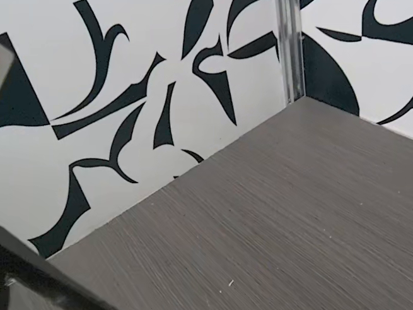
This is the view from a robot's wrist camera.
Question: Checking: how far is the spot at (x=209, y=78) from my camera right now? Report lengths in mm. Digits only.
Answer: 803

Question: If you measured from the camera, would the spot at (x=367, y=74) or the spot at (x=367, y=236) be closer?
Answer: spot at (x=367, y=236)

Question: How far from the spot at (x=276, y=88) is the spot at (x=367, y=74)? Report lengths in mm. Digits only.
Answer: 200

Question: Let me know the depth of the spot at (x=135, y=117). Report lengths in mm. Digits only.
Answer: 743

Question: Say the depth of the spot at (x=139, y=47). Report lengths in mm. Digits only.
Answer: 707

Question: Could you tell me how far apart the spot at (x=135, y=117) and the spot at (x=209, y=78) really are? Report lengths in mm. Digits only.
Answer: 158

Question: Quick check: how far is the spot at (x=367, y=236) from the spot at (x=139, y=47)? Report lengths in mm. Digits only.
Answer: 442

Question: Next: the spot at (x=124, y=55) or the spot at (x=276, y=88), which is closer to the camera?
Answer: spot at (x=124, y=55)

